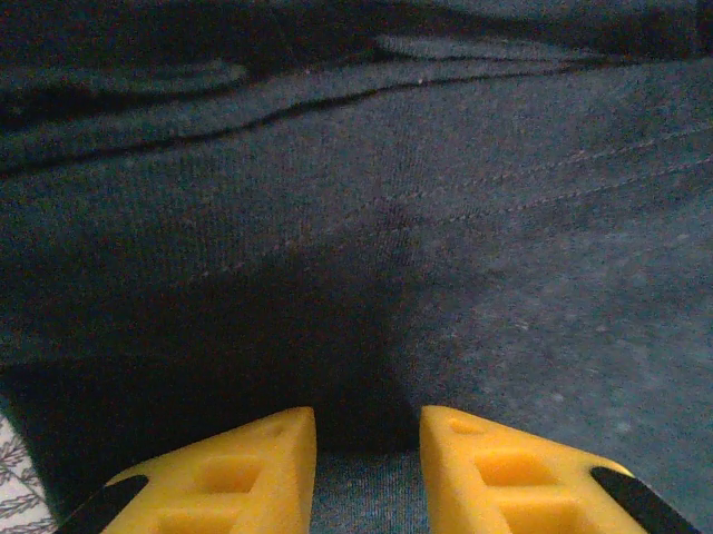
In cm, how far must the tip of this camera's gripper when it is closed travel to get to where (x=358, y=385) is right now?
1.0

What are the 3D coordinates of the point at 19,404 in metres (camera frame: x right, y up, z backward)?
(-0.054, -0.022, -0.068)

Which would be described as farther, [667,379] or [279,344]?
[667,379]

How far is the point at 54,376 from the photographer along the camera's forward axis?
7.3 cm

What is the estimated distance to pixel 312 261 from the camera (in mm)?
89

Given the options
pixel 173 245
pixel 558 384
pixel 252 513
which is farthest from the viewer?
pixel 558 384

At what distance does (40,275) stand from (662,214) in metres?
0.15

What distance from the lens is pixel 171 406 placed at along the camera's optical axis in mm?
78

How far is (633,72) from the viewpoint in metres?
0.11

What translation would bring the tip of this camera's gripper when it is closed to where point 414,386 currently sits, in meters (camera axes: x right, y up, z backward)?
(0.011, 0.007, -0.004)

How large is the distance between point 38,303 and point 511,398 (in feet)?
0.34

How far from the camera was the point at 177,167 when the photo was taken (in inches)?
2.86

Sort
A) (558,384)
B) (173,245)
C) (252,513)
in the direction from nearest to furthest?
(252,513) < (173,245) < (558,384)

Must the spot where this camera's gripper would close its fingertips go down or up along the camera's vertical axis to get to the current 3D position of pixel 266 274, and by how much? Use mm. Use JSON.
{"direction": "up", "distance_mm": 33}

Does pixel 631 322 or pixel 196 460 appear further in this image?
pixel 631 322

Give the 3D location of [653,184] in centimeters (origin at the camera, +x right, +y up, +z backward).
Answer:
(8.3, 2.4, -12.1)

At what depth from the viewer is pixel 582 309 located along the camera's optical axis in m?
0.12

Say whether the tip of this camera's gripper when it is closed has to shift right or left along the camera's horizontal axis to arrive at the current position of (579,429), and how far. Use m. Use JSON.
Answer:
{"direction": "right", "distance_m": 0.059}

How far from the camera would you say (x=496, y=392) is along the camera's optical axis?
4.20 inches

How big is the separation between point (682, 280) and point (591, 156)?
0.211 feet

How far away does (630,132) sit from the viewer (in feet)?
0.37

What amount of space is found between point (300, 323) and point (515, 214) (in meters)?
0.06

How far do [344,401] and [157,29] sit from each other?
7.7cm

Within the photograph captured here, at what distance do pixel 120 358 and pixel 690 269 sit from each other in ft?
0.54

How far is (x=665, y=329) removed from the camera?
13.6 centimetres

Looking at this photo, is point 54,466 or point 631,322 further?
point 631,322

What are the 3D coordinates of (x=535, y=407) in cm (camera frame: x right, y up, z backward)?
(4.5, -3.6, -11.1)
